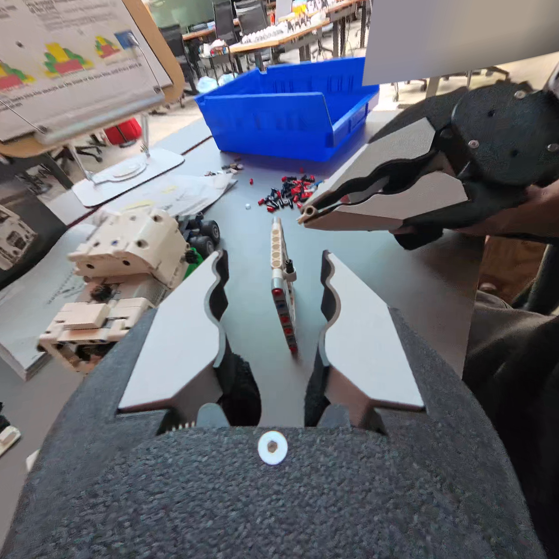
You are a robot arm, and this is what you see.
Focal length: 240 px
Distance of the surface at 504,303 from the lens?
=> 39.1 centimetres
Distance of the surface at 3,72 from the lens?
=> 33.7 centimetres
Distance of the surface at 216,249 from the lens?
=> 31.7 centimetres
